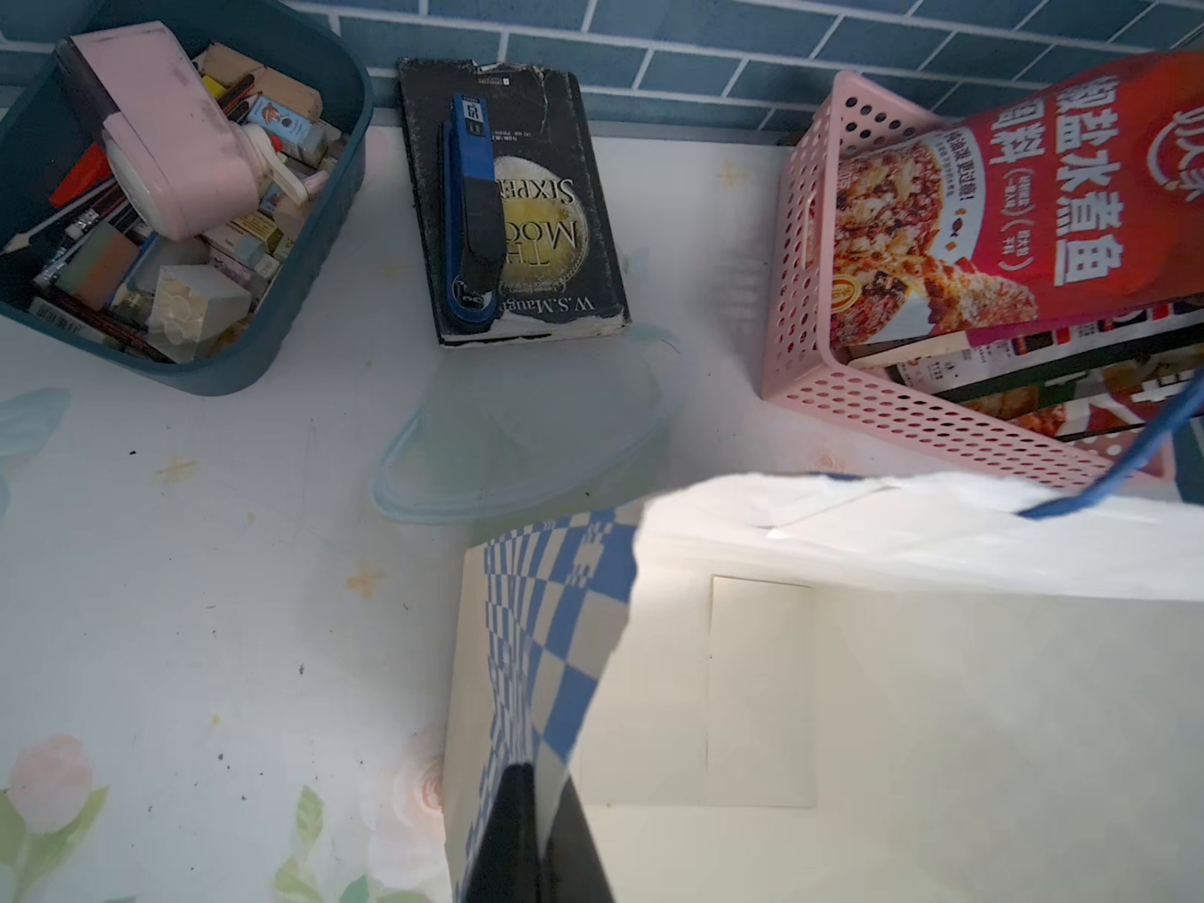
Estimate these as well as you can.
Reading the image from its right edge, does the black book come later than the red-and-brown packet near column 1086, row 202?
yes
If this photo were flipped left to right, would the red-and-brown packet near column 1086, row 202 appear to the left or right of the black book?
left
